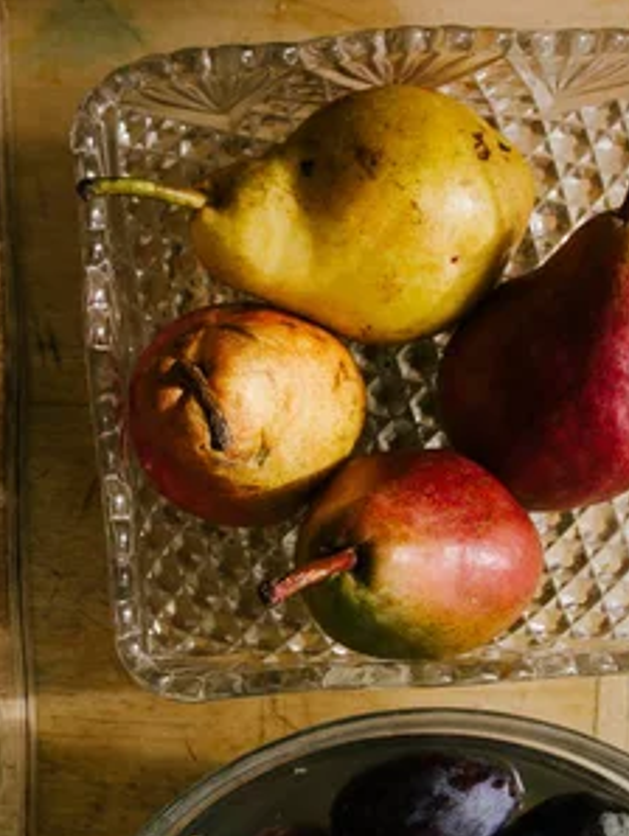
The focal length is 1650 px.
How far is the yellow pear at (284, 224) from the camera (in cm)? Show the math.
Opposite edges: (82, 181), (534, 204)
Physical span ≈ 15.7 cm
Span in the image = sqrt((534 - 82)^2 + (204 - 181)^2) = 453 px
Distance = focal length * physical span / span in the image = 1650 * 15.7 / 453 = 57.2 cm
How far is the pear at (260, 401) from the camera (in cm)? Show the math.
Opposite edges: (127, 415), (366, 415)
Physical span ≈ 8.2 cm
Span in the image = 366 - 127 = 239 px
Distance = focal length * physical span / span in the image = 1650 * 8.2 / 239 = 56.6 cm
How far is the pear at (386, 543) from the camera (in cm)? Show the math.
Opposite edges: (266, 588), (539, 588)
Physical span ≈ 9.2 cm
Span in the image = 539 - 266 = 273 px
Distance = focal length * physical span / span in the image = 1650 * 9.2 / 273 = 55.6 cm
